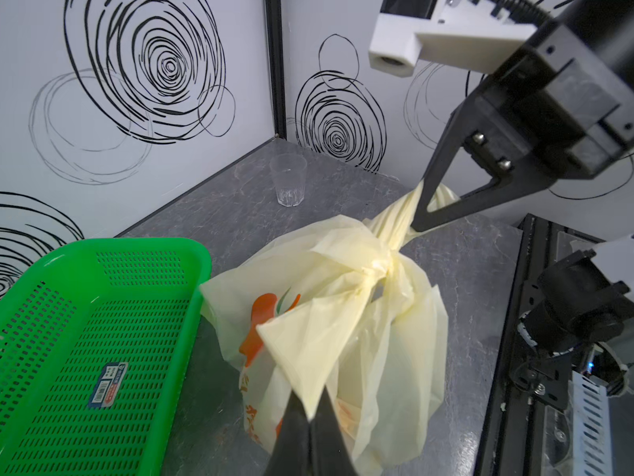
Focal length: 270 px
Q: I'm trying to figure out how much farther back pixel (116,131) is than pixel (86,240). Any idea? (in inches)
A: about 4.4 inches
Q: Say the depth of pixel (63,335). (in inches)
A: about 15.4 inches
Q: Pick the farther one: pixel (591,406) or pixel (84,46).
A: pixel (84,46)
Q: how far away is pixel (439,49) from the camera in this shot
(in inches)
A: about 6.5 inches
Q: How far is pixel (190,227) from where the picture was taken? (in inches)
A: about 22.7 inches
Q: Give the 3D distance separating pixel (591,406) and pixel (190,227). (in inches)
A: about 28.4 inches
